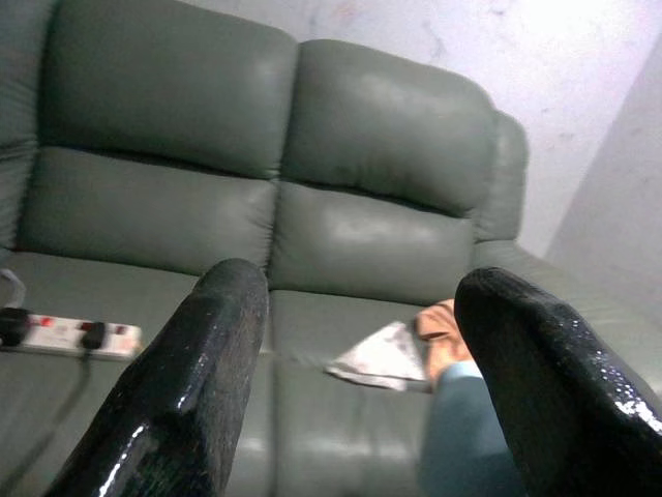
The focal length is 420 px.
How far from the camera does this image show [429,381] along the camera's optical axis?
2.456 ft

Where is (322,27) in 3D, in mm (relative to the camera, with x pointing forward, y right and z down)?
(1089, -26, -573)

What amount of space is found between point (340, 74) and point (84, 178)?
57.8 centimetres

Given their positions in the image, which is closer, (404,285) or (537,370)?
(537,370)

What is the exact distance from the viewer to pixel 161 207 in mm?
862

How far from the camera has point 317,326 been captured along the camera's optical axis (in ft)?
2.667

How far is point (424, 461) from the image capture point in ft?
1.589

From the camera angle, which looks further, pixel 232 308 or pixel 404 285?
pixel 404 285

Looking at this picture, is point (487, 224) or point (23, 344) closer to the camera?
point (23, 344)

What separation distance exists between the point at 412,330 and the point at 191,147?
593 millimetres

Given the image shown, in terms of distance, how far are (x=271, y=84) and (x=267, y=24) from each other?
0.287 m

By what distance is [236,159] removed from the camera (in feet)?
2.960

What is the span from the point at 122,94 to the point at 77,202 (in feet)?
0.771

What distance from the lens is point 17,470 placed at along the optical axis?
18.25 inches

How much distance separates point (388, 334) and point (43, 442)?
1.838 ft

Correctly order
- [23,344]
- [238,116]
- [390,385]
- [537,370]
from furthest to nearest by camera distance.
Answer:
[238,116]
[390,385]
[23,344]
[537,370]

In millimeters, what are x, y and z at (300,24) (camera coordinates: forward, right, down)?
(1078, -82, -575)

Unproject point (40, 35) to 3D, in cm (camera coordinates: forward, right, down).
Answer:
(83.9, -58.1, -42.3)

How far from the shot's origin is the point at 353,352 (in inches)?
29.95

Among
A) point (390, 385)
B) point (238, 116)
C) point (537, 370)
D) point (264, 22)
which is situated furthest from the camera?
point (264, 22)

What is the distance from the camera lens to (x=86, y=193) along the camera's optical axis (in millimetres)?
849

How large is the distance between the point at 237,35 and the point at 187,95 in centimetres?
17.4

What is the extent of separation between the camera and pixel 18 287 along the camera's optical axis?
0.714 metres
